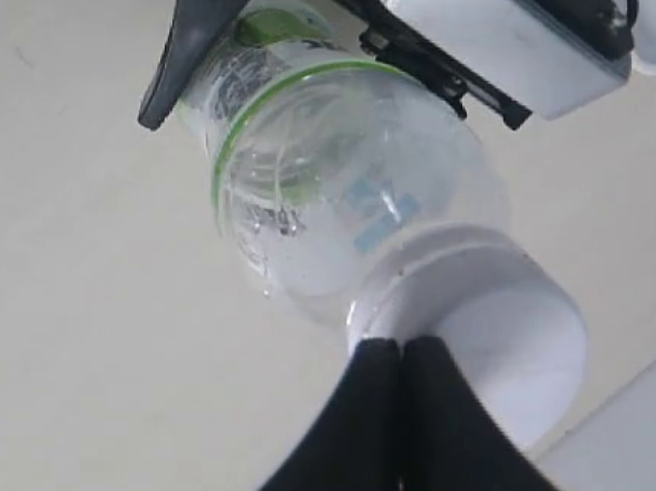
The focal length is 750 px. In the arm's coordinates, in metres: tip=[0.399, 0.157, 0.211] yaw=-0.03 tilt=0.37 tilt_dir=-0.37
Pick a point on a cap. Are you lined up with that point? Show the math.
Cap: pixel (511, 337)
Spot straight below the gripper: (334, 266)
Gap right in the picture ≈ 0.018 m
Gap up in the picture ≈ 0.008 m (measured in the arm's xy plane; from this camera angle, the point appears below the landing spot)
Picture right, in the arm's axes = (cos(yaw), sin(yaw)) = (cos(-0.03), sin(-0.03)) = (1.000, -0.030)
Picture up, in the arm's axes = (-sin(yaw), cos(yaw)) = (0.030, 1.000)
Move = gap right * picture right + gap up * picture up = 0.018 * (1.000, -0.030) + 0.008 * (0.030, 1.000) = (0.018, 0.007) m
Goal = tip + move = (0.399, 0.157) + (0.018, 0.007) = (0.417, 0.164) m
Distance to move = sqrt(0.018^2 + 0.007^2) = 0.019 m
Lined up (within 0.02 m)? 0.019 < 0.02, so yes
